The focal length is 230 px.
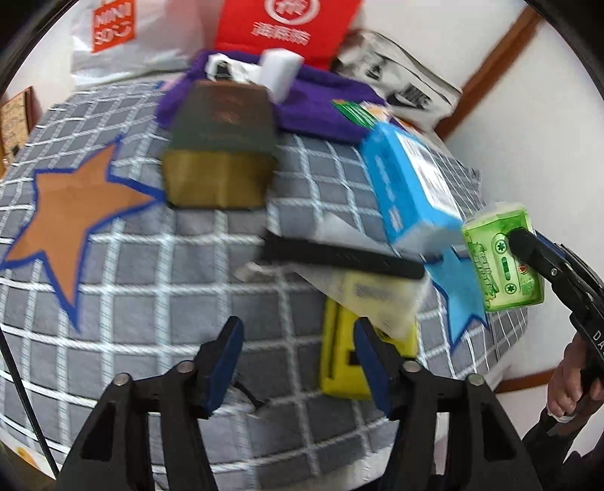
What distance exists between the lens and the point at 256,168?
0.14m

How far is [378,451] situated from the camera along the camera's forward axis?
0.431 feet

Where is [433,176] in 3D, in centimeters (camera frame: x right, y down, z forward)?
(15.4, -9.9, 21.9)

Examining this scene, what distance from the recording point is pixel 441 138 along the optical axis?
0.62 m

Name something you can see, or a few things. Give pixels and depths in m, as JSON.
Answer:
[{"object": "dark green box", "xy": [223, 144], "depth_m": 0.124}, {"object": "checked bedspread", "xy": [151, 272], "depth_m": 0.136}, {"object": "blue tissue box", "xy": [412, 189], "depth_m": 0.193}]

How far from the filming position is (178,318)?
131 mm

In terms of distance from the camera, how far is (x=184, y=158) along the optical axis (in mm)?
120

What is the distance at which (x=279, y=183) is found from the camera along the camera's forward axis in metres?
0.21

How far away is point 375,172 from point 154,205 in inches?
9.24

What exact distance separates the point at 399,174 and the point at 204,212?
187 millimetres

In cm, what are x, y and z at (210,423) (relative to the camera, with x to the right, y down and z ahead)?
(-5.3, 9.8, 10.8)

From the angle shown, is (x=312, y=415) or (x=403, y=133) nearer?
(x=312, y=415)

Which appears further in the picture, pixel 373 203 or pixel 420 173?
pixel 373 203

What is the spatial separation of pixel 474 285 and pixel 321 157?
0.27m

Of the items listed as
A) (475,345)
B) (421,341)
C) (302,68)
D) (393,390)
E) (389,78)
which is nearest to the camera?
(393,390)

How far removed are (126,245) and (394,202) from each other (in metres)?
0.24

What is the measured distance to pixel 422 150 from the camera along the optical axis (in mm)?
242

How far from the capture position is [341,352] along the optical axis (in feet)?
0.46
